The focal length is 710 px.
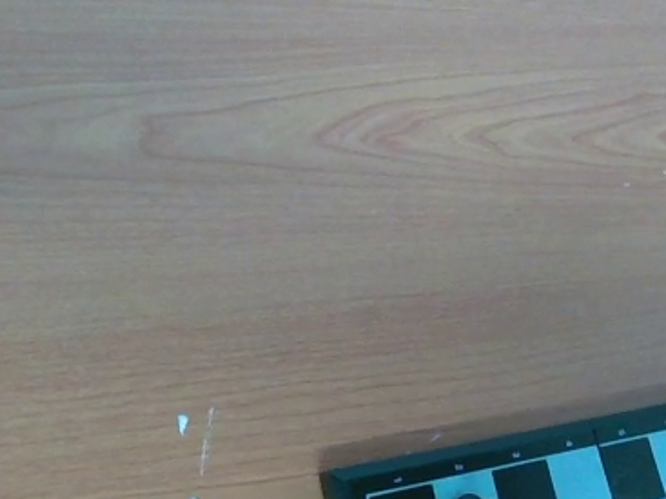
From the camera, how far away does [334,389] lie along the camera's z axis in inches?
13.12

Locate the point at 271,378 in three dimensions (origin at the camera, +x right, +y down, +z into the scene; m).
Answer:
(-0.028, 0.060, 0.325)

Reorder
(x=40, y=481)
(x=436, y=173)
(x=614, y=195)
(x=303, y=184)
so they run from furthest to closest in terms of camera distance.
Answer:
(x=614, y=195), (x=436, y=173), (x=303, y=184), (x=40, y=481)

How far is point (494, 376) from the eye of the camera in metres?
0.36

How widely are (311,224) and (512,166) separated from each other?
5.28 inches

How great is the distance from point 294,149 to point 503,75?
0.498 ft

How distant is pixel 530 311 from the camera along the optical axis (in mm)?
385

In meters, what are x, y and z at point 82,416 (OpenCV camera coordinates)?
(-0.105, 0.070, 0.293)

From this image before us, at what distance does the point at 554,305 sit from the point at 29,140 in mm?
282

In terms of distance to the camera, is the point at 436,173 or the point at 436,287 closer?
the point at 436,287

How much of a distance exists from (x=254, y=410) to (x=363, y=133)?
164mm

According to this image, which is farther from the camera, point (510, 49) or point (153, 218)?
point (510, 49)

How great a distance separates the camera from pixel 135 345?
31.1 centimetres

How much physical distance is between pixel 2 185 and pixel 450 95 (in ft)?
0.81

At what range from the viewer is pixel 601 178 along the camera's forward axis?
43.9cm

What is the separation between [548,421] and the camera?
363 mm

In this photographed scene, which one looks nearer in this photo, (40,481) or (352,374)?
(40,481)

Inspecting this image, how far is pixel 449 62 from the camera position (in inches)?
17.07

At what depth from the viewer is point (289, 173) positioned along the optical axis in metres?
0.37

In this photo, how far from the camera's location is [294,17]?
1.340 feet

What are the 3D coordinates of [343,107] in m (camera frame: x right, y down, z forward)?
(0.006, -0.077, 0.396)

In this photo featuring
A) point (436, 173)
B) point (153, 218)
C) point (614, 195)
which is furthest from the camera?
point (614, 195)

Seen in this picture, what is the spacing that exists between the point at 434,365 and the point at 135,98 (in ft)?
0.65
